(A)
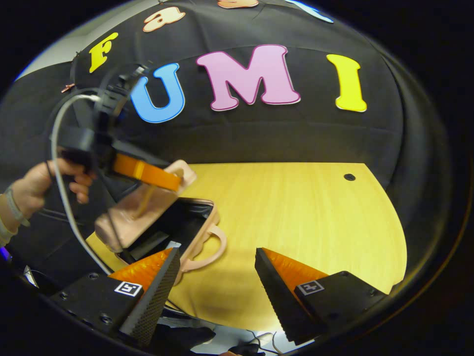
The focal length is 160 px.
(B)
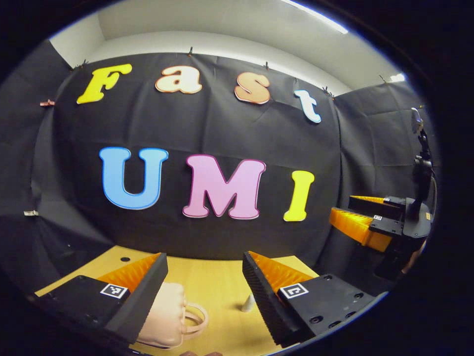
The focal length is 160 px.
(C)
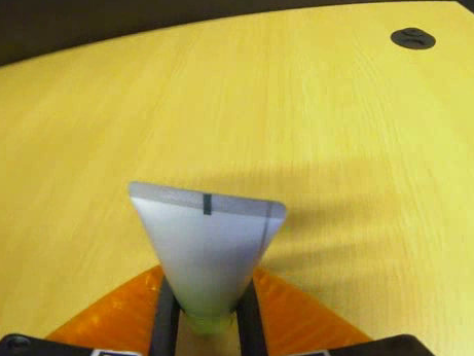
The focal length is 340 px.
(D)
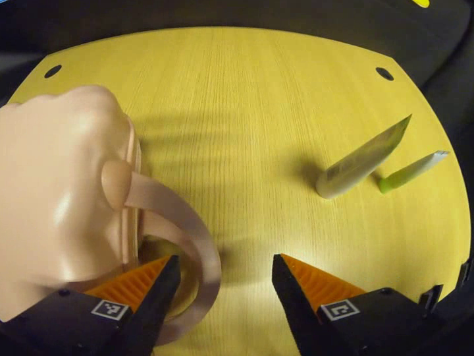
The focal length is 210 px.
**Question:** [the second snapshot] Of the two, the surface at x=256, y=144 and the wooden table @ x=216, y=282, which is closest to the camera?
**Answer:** Between the wooden table @ x=216, y=282 and the surface at x=256, y=144, the nearer to the camera turns out to be the wooden table @ x=216, y=282.

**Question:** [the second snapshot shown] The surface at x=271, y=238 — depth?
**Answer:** The surface at x=271, y=238 sits 76.5 cm from the camera.

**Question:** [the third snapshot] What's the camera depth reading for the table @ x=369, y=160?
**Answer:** The distance from the camera to the table @ x=369, y=160 is 22.7 cm.

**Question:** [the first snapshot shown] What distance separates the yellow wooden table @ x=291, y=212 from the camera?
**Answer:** The camera sees the yellow wooden table @ x=291, y=212 at a depth of 47.0 cm.

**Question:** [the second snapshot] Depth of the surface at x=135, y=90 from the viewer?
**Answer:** The distance between the lens and the surface at x=135, y=90 is 53.8 cm.

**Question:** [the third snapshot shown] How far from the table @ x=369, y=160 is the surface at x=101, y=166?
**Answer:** Taking depth into account, the surface at x=101, y=166 and the table @ x=369, y=160 are 22.4 cm apart.

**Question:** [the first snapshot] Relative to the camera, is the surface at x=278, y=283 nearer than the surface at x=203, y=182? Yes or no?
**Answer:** yes

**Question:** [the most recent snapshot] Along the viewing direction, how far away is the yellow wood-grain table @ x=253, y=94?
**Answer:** The yellow wood-grain table @ x=253, y=94 is at a depth of 28.0 cm.

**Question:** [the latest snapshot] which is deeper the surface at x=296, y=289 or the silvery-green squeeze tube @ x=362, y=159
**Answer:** Of the surface at x=296, y=289 and the silvery-green squeeze tube @ x=362, y=159, the one farther from the camera is the silvery-green squeeze tube @ x=362, y=159.

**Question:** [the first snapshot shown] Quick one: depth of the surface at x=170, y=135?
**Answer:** Measured from the camera, the surface at x=170, y=135 is 73.6 cm away.

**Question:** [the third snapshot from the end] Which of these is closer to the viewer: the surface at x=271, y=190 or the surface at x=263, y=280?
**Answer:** Comparing the surface at x=271, y=190 and the surface at x=263, y=280, the smaller distance from the camera belongs to the surface at x=263, y=280.

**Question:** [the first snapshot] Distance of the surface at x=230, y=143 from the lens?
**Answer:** Relative to the camera, the surface at x=230, y=143 sits at a depth of 72.4 cm.

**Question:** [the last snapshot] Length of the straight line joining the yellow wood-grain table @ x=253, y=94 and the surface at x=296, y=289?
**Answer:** The straight-line distance between the yellow wood-grain table @ x=253, y=94 and the surface at x=296, y=289 is 27.4 cm.

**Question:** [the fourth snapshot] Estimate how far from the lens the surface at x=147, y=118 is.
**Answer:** The depth at the surface at x=147, y=118 is 24.9 cm.

